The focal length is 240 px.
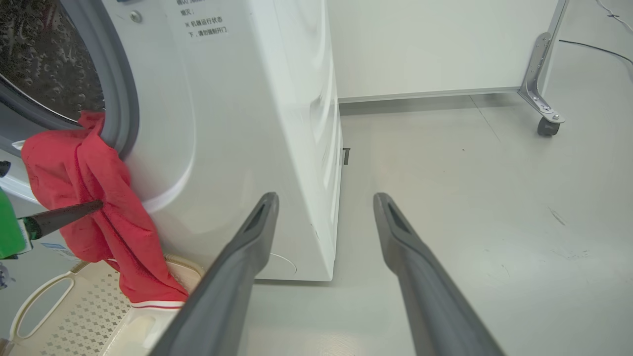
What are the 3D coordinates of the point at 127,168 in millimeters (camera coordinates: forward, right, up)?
(256, -200, 32)

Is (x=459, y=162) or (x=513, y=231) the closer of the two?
(x=513, y=231)

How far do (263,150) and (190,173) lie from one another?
82 mm

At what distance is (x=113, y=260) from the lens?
1.004 feet

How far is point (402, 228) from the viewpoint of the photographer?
0.279 feet

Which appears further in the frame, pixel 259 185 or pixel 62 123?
pixel 62 123

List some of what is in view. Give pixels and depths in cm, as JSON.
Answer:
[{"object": "washing machine", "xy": [237, 123], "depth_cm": 19.1}, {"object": "red garment", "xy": [73, 163], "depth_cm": 24.2}]

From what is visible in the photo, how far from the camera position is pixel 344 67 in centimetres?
66.4

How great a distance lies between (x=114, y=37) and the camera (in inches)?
6.61

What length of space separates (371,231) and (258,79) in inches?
14.28

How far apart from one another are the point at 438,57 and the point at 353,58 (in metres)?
0.219

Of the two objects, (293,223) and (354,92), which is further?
(354,92)

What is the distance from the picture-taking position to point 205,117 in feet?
0.618

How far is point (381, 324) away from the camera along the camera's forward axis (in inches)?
13.54

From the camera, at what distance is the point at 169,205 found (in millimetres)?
271

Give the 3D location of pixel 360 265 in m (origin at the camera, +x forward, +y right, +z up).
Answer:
(0.419, 0.078, -0.116)

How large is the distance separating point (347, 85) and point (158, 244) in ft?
2.032

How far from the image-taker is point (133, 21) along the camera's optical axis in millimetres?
158
